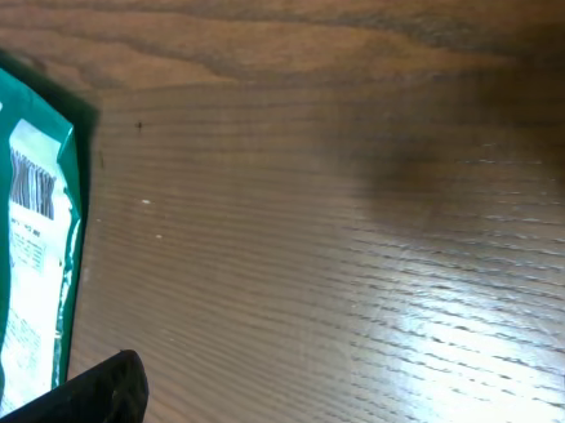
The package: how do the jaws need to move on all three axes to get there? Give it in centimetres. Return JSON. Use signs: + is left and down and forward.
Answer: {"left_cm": 18.2, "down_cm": -0.8, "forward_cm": 14.8}
